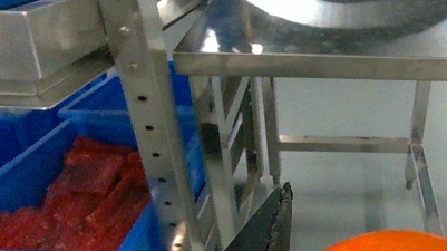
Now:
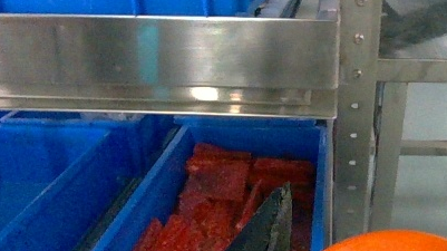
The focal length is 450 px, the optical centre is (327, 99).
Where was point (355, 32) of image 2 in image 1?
[118, 25]
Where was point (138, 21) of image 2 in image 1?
out of view
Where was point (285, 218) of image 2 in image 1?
on the gripper
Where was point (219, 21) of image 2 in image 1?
out of view
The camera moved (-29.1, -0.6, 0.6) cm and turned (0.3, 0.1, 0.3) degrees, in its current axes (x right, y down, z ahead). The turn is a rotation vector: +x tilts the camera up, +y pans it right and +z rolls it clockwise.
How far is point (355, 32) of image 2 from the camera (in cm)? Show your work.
Match in image 1: (118, 25)
Lens distortion: small
Corrected for the turn = (118, 25) rotated by (-0.3, -0.1, -0.3) degrees = (117, 28)
Disparity in x = 117 - 355 = -238 px
Pixels from centre = 117 - 327 = -210 px
Depth = (focal length * move right - pixels from centre * move ahead) / disparity = (450 * (-29.1) - (-210) * 0.6) / (-238) = (-13095 - (-126)) / (-238) = -12969 / (-238) = 54.5 cm
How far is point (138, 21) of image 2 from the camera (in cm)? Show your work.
Match in image 1: out of view, so can't triangulate
Depth: about 39.8 cm
